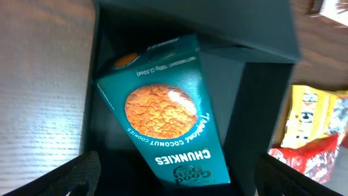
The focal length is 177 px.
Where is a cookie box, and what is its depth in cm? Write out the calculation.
Pixel: (164, 115)
Opposite edges: (122, 128), (211, 108)
Apparent span = sqrt((211 - 122)**2 + (128 - 108)**2) = 91 px
Physical span ~ 7.8 cm
Depth = focal length * physical span / apparent span = 177 * 7.8 / 91 = 15.2 cm
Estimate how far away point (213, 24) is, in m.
0.15
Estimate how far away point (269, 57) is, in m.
0.20
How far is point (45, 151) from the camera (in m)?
0.20
